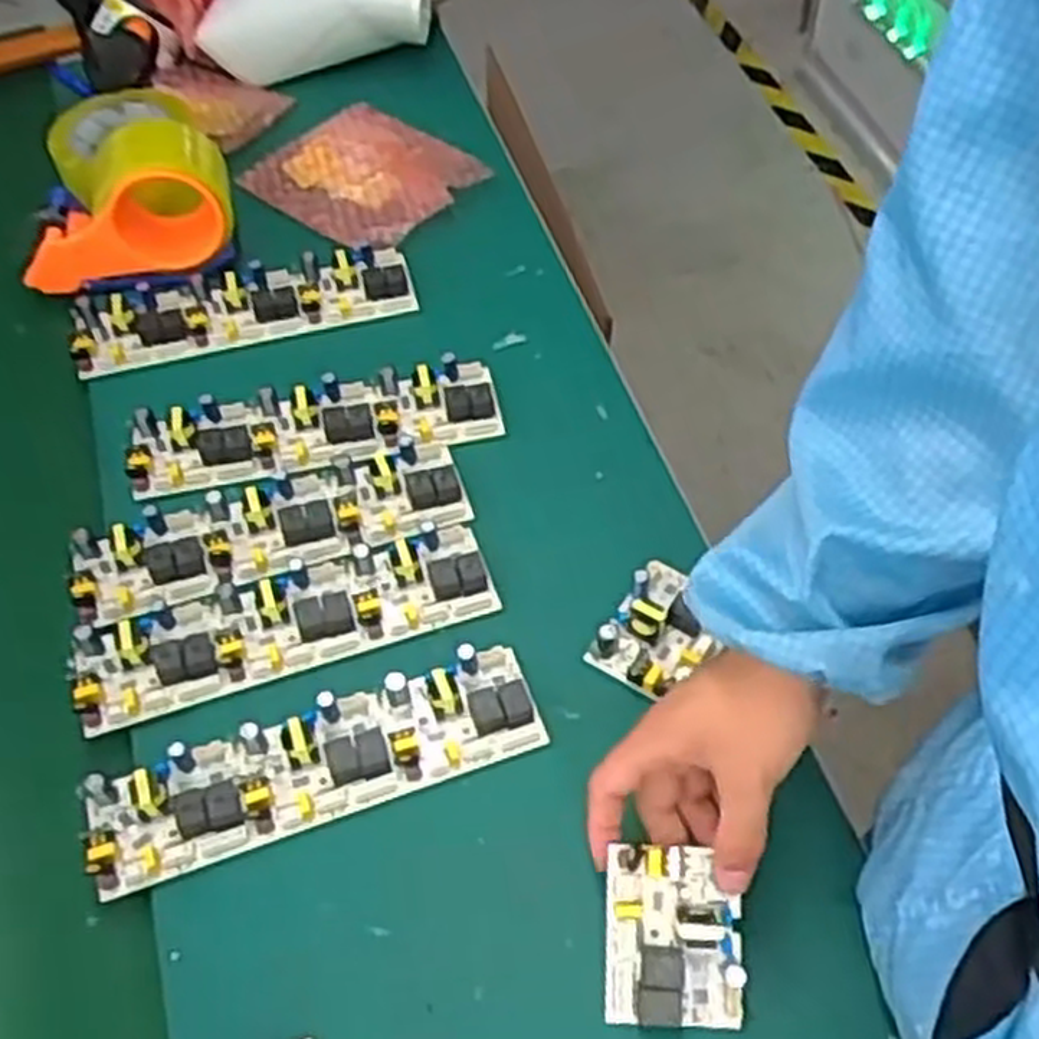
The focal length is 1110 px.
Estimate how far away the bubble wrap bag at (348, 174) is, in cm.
88.8
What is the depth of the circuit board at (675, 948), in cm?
51.8
